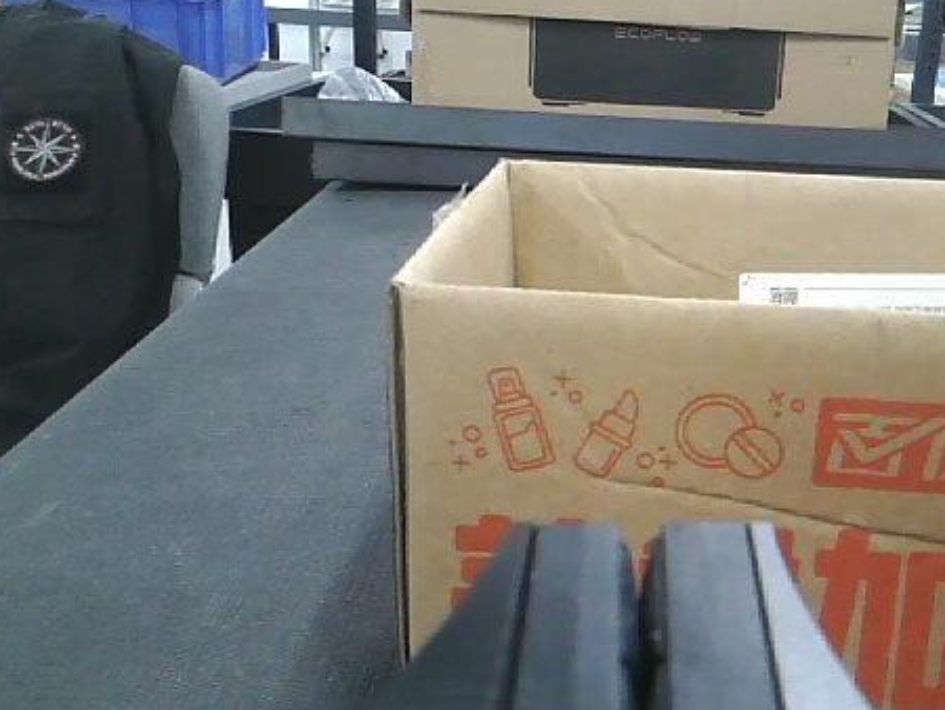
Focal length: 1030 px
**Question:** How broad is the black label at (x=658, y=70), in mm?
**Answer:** 74

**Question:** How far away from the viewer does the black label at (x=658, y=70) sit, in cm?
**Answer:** 101

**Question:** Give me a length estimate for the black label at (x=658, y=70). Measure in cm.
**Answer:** 25

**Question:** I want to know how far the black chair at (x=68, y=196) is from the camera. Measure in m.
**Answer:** 1.09

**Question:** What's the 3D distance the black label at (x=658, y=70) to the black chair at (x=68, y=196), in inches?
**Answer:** 25

